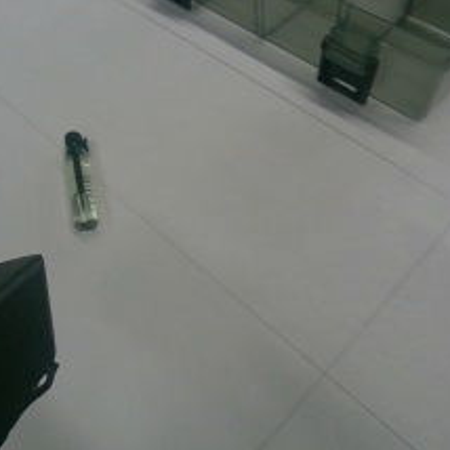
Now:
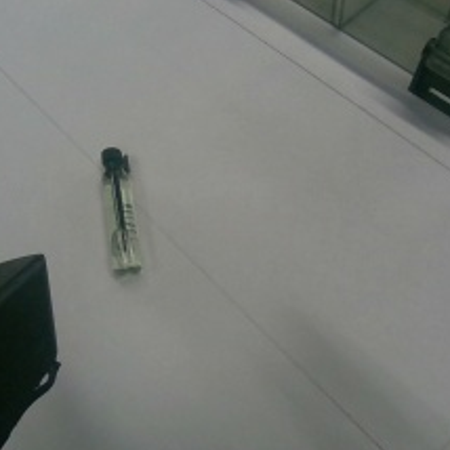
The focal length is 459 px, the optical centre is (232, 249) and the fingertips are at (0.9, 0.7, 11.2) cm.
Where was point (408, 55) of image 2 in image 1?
[316, 54]
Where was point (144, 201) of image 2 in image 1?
[100, 174]
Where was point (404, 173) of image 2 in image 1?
[316, 143]
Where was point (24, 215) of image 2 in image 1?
out of view
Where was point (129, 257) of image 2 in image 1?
[87, 214]
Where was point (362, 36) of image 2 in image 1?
[282, 43]
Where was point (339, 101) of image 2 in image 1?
[263, 92]
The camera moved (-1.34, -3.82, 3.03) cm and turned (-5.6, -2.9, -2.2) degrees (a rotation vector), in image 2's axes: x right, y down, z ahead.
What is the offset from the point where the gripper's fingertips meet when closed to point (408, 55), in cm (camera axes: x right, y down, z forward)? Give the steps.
Match in image 1: (316, 54)
Lens distortion: small
Corrected for the turn = (316, 54) rotated by (5.6, 2.9, 2.2) degrees = (354, 0)
Parallax in y = 0 - 55 = -55 px
Pixels from centre = 0 - 249 = -249 px
Depth = (focal length * move down - pixels from centre * move ahead) / parallax = (459 * (-3.82) - (-249) * 3.03) / (-55) = (-1753.38 - (-754.47)) / (-55) = -998.91 / (-55) = 18.2 cm
Right of the camera = (x - centre x) * depth / focal length = (408 - 232) * 18.2 / 459 = 7.0 cm
Down from the camera = (y - centre y) * depth / focal length = (55 - 249) * 18.2 / 459 = -7.7 cm
From the fingertips = (right, down, depth) - fingertips = (7.0, -7.7, 18.2) - (0.9, 0.7, 11.2) = (6.1, -8.4, 7.0) cm
Between the fingers? no
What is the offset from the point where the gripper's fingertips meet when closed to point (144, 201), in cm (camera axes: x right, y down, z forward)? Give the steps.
Match in image 1: (100, 174)
Lens distortion: small
Corrected for the turn = (100, 174) rotated by (5.6, 2.9, 2.2) degrees = (126, 124)
Parallax in y = 124 - 201 = -77 px
Pixels from centre = 124 - 249 = -125 px
Depth = (focal length * move down - pixels from centre * move ahead) / parallax = (459 * (-3.82) - (-125) * 3.03) / (-77) = (-1753.38 - (-378.75)) / (-77) = -1374.63 / (-77) = 17.9 cm
Right of the camera = (x - centre x) * depth / focal length = (144 - 232) * 17.9 / 459 = -3.4 cm
Down from the camera = (y - centre y) * depth / focal length = (201 - 249) * 17.9 / 459 = -1.9 cm
From the fingertips = (right, down, depth) - fingertips = (-3.4, -1.9, 17.9) - (0.9, 0.7, 11.2) = (-4.3, -2.6, 6.7) cm
Between the fingers? no
